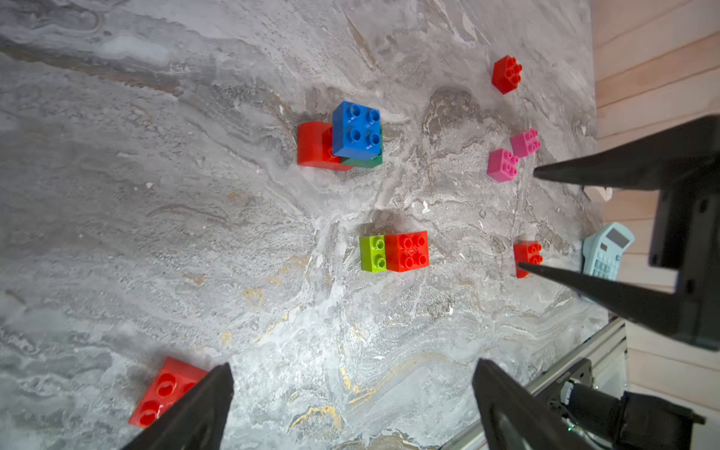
Straight-line range from the fingertips to the blue brick at x=356, y=119: 15.0 centimeters.
The forward distance from the fingertips along the gripper's axis to the pink brick at x=501, y=164 is 26.6 centimeters.
Getting the TCP in line with the pink brick at x=501, y=164 takes 19.2 centimeters to the right and 1.1 centimeters up.
The sideways and vertical offset from the gripper's axis to the red lego brick at x=178, y=375 is 11.0 centimeters to the left and 6.1 centimeters down.
Projected onto the approach axis, the distance from the fingertips to the red lego brick at x=178, y=375 comes to 4.1 centimeters.
